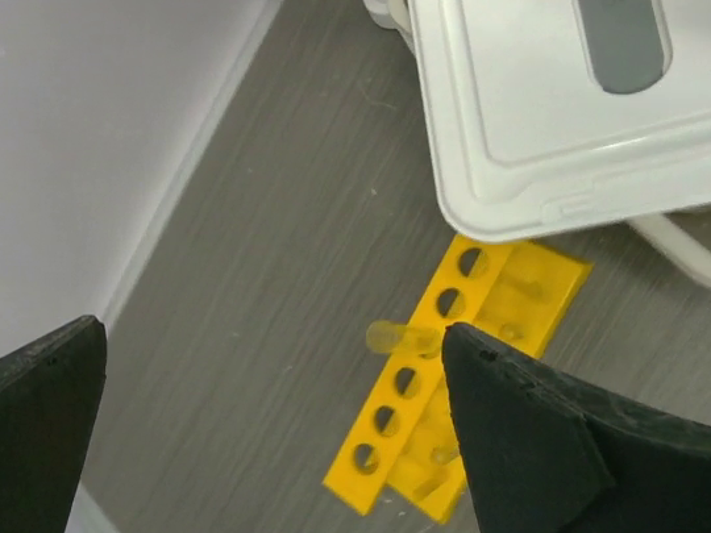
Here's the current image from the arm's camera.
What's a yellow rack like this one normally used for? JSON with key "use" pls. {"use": "holding tubes upright"}
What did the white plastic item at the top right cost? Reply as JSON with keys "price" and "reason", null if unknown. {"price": null, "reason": "can't tell the price from a photo"}
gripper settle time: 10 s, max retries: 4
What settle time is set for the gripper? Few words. 10 s
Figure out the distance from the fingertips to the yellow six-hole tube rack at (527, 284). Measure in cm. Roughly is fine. 34 cm
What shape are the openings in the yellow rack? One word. Round
